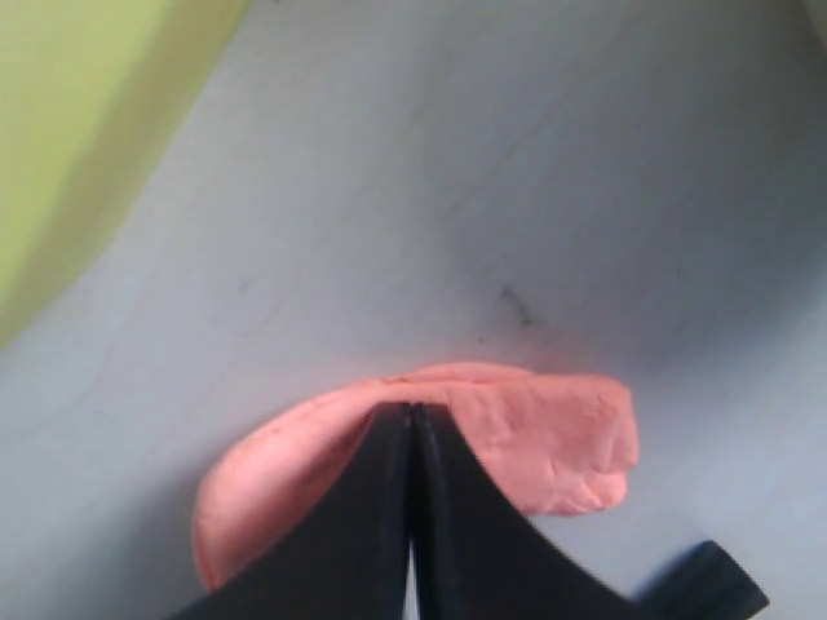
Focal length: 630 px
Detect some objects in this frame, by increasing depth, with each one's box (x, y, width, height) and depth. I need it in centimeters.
1. yellow object: [0, 0, 249, 344], 9.0 cm
2. pink cloth: [194, 363, 444, 226], 11.9 cm
3. black plastic object: [641, 541, 129, 79], 14.1 cm

